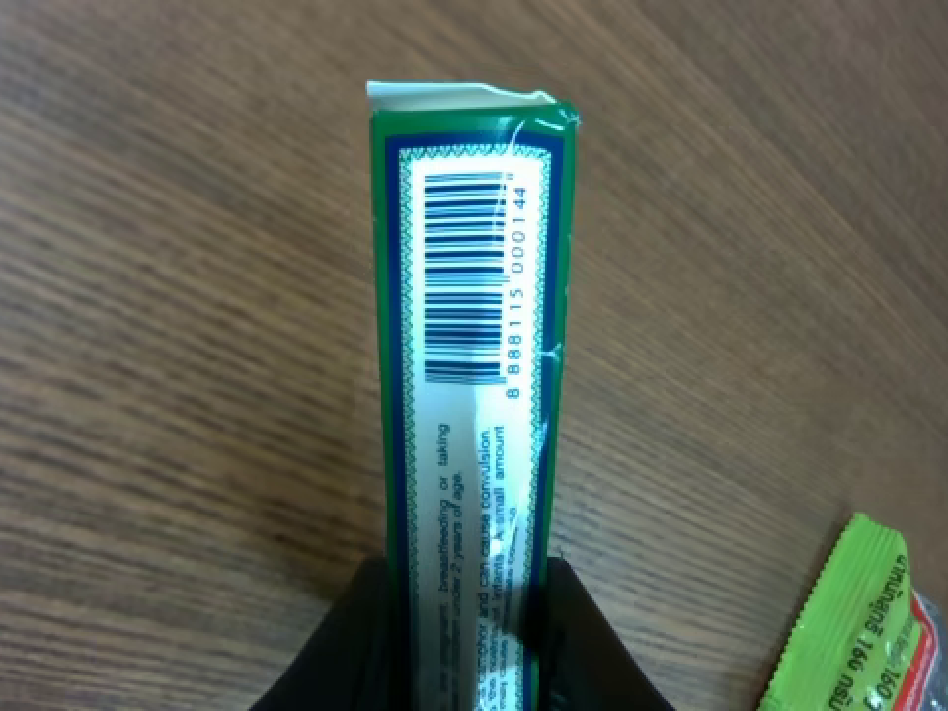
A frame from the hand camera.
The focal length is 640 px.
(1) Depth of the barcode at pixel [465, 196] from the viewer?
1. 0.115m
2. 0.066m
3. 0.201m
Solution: 2
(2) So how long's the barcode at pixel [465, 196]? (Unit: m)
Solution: 0.022m
